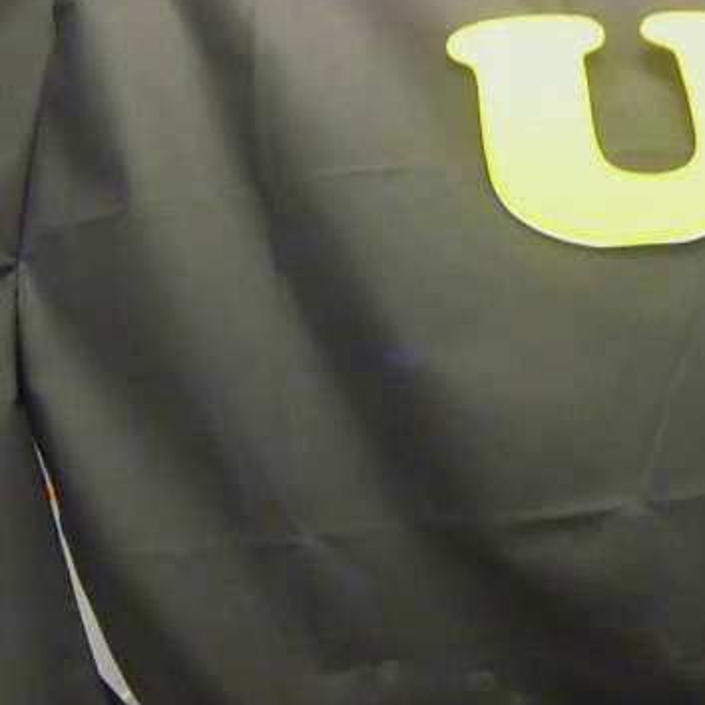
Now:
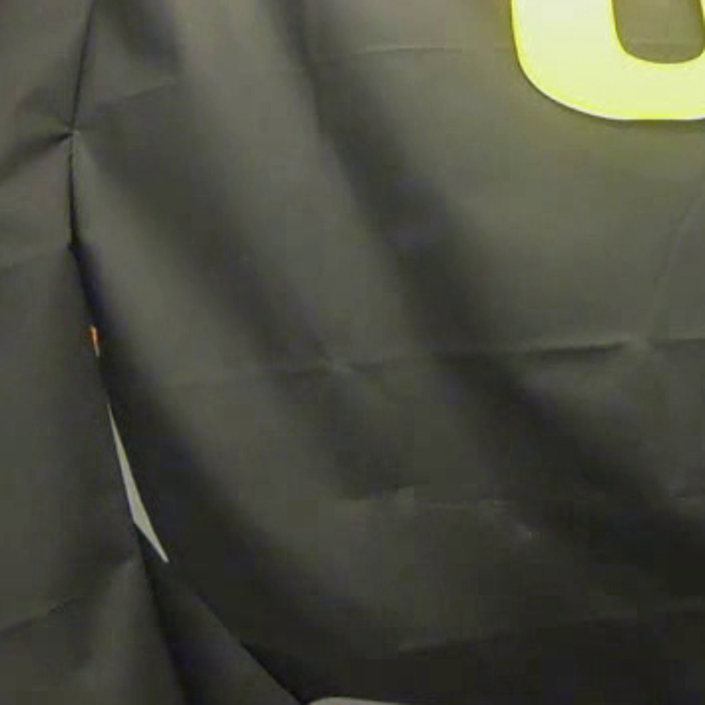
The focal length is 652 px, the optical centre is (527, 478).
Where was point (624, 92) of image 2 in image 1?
[607, 212]
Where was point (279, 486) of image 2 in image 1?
[253, 658]
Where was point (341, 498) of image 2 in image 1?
[319, 670]
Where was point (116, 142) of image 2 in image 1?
[62, 279]
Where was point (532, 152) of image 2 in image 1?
[508, 291]
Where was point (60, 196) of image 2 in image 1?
[6, 340]
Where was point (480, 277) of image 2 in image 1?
[457, 437]
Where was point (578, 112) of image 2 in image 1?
[557, 240]
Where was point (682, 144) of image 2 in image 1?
[673, 270]
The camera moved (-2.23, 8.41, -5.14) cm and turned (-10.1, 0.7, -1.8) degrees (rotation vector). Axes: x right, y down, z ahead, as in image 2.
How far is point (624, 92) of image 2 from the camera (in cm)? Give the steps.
Same point in image 1: (607, 212)
Lens distortion: too large to triangulate
Estimated depth ≈ 57.7 cm
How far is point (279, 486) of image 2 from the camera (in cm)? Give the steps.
Same point in image 1: (253, 658)
Lens distortion: too large to triangulate
Estimated depth ≈ 68.5 cm
